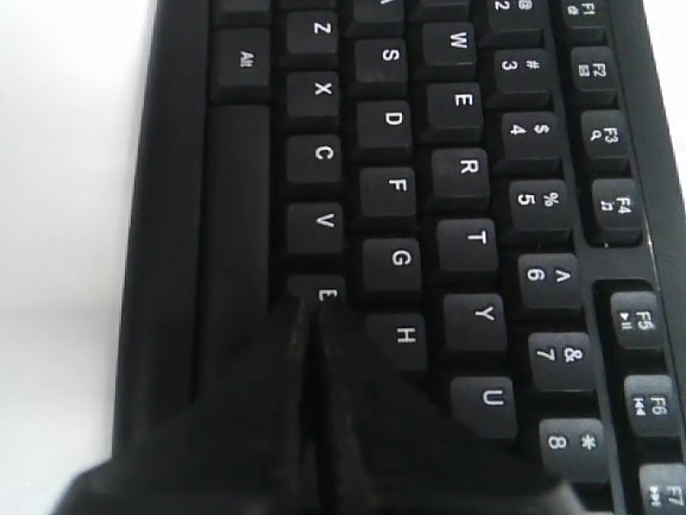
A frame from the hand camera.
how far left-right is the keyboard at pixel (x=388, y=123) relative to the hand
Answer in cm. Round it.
2 cm right.
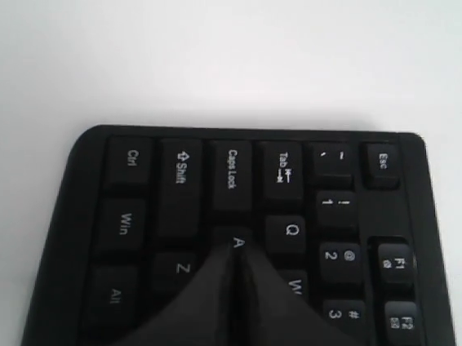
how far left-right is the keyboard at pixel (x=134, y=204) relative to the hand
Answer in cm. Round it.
4 cm left.
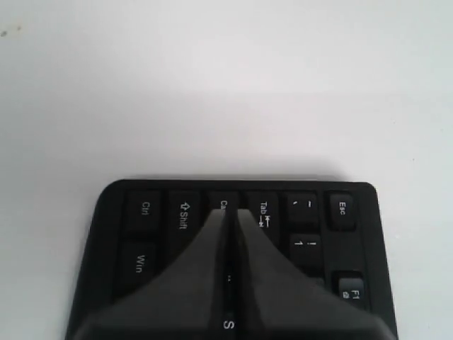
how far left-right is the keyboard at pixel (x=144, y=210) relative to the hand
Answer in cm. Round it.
4 cm left.
